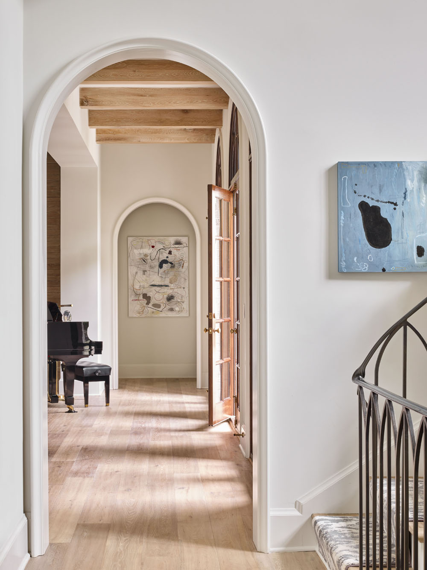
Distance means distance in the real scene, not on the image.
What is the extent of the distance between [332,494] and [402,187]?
1696 mm

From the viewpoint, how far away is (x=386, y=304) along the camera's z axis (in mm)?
2791

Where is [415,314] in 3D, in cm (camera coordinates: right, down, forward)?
(110, 16, 277)

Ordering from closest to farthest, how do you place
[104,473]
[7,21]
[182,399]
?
1. [7,21]
2. [104,473]
3. [182,399]

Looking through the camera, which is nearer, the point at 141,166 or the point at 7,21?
the point at 7,21

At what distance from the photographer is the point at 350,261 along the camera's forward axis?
275 cm

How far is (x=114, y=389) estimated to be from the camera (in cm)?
691

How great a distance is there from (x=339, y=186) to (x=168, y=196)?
15.8ft

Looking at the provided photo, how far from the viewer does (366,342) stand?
2777 mm

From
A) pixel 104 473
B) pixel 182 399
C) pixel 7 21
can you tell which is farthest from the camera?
pixel 182 399

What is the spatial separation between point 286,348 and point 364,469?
770 mm

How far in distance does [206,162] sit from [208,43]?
4678mm

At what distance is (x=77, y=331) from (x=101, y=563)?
349 centimetres

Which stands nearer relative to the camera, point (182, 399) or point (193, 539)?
point (193, 539)

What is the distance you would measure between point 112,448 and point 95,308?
2.51 meters

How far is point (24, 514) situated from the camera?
257cm

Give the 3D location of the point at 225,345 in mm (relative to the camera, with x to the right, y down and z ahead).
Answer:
(121, 623, 5266)

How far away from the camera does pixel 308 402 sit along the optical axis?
9.04 feet

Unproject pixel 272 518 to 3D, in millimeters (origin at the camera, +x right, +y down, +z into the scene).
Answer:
(314, 1243, 2703)

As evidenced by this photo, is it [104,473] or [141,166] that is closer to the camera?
[104,473]

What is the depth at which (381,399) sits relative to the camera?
111 inches

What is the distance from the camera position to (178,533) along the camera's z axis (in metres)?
2.85

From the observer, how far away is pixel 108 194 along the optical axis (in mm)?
7176
